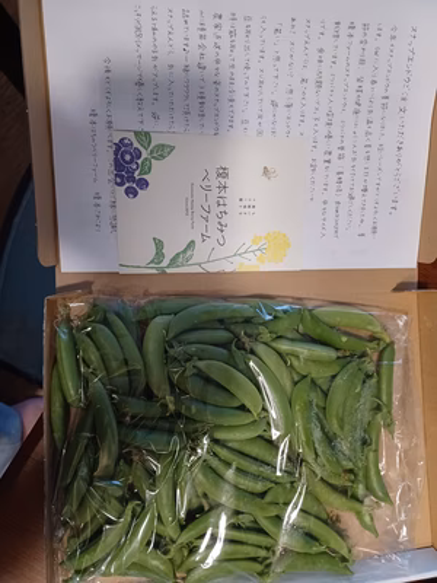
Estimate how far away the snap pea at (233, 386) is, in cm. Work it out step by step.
Edges: (197, 360), (260, 412)
Actual size ≈ 6.8 cm
Apparent size = √((260 − 197)² + (412 − 360)²) = 82 px
Focal length ≈ 420 px
Depth = focal length × actual size / apparent size = 420 × 6.8 / 82 = 34.8 cm
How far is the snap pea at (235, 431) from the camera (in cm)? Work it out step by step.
Edges: (210, 436), (267, 425)
Actual size ≈ 4.4 cm
Apparent size = √((267 − 210)² + (436 − 425)²) = 58 px
Depth = focal length × actual size / apparent size = 420 × 4.4 / 58 = 31.9 cm
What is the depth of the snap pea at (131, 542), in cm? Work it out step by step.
Edges: (155, 502), (113, 574)
Actual size ≈ 6.4 cm
Apparent size = √((155 − 113)² + (574 − 502)²) = 83 px
Depth = focal length × actual size / apparent size = 420 × 6.4 / 83 = 32.4 cm
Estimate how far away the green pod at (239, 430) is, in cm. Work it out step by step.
Edges: (210, 436), (267, 425)
Actual size ≈ 4.4 cm
Apparent size = √((267 − 210)² + (436 − 425)²) = 58 px
Depth = focal length × actual size / apparent size = 420 × 4.4 / 58 = 31.9 cm
